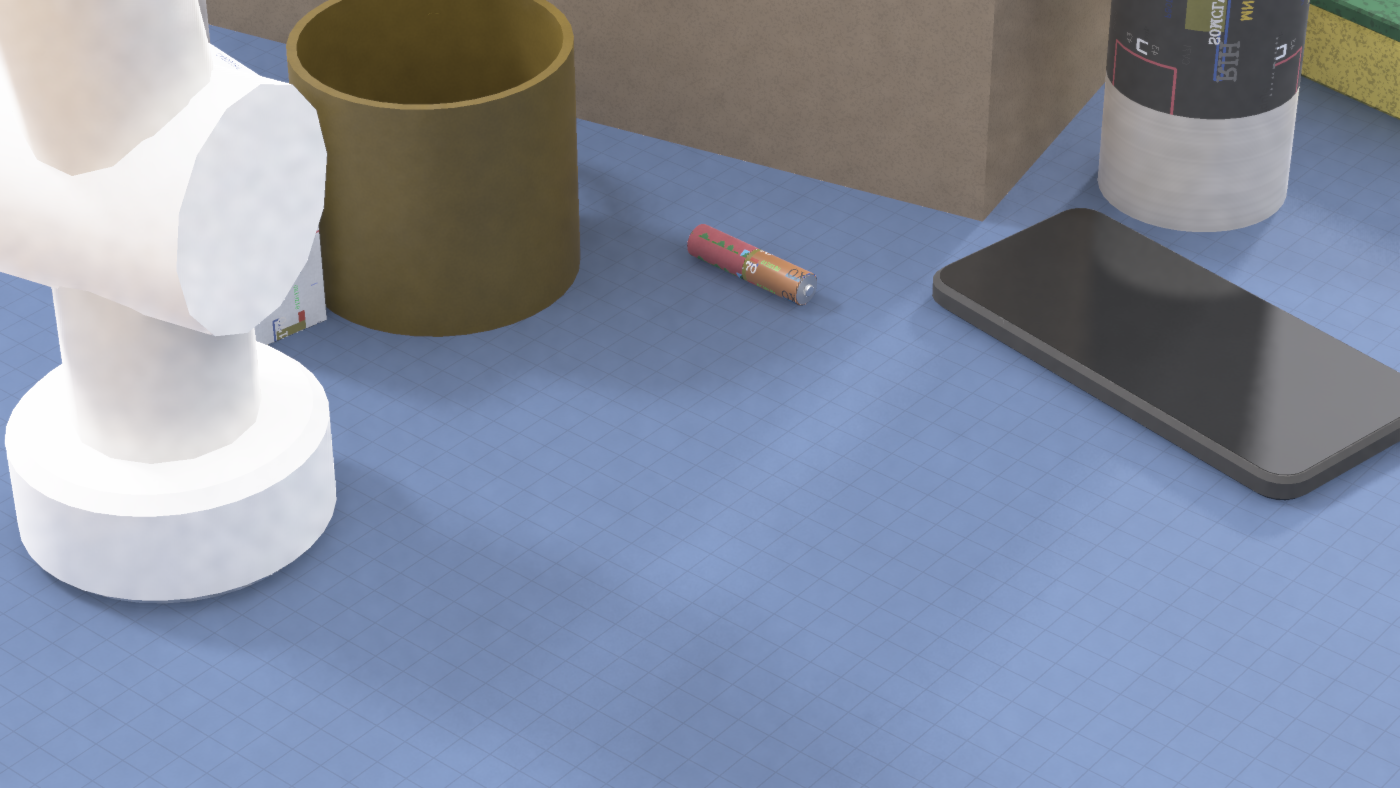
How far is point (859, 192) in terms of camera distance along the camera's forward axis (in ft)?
3.20

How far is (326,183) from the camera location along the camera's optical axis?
891 millimetres

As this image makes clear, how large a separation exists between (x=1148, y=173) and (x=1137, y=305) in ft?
0.21

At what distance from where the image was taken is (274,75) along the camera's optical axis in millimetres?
1043

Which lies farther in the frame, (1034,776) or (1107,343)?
(1107,343)

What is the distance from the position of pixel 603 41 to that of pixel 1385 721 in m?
0.37

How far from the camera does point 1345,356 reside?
88.0 centimetres

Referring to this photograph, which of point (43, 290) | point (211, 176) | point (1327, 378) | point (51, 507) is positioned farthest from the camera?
point (43, 290)

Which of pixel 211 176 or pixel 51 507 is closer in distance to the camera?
pixel 211 176

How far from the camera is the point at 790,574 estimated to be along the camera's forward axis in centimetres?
80.9

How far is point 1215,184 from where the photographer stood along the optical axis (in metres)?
0.94

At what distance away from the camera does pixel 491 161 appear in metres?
0.88

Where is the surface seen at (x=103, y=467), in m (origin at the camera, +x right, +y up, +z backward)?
(-0.154, -0.019, -0.790)

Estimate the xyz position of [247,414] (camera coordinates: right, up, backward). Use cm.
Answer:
(-11.9, -0.5, -80.3)

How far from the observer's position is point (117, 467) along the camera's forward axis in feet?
2.59

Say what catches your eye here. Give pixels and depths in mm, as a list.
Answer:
- battery (752, 264): 923 mm
- mug (446, 173): 876 mm

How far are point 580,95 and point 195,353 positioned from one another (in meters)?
0.27

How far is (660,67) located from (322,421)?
228mm
